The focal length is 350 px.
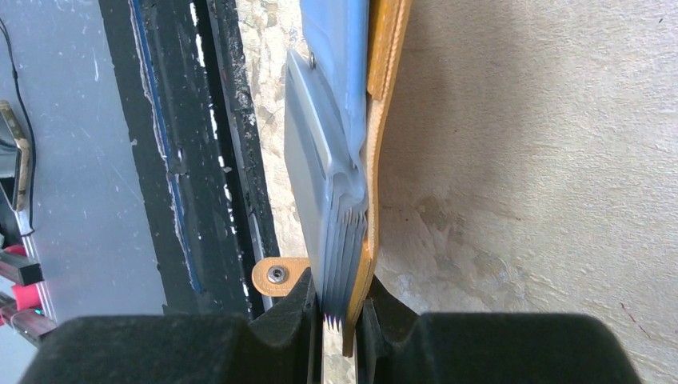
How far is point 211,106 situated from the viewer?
0.221 meters

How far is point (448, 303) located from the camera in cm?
15.6

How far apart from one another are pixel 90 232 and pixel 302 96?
38.7 centimetres

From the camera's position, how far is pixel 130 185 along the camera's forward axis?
0.984 ft

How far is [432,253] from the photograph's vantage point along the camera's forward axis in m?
0.155

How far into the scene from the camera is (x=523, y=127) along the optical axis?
4.87 inches

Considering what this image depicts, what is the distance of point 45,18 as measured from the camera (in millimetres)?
328

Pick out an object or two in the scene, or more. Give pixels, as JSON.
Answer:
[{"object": "yellow cover", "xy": [385, 96]}]

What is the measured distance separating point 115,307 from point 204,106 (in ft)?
0.966

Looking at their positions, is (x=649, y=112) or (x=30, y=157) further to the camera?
(x=30, y=157)

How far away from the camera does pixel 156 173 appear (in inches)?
10.63

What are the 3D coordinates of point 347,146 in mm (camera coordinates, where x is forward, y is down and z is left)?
(90, -13, -1)

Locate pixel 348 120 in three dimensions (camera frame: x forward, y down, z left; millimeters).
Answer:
(87, -19, -1)

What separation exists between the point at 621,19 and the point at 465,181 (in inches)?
2.71

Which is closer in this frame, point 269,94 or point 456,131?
point 456,131

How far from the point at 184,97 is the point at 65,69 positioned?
7.61 inches

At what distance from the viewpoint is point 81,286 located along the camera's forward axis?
17.23 inches

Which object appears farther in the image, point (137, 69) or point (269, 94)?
point (137, 69)
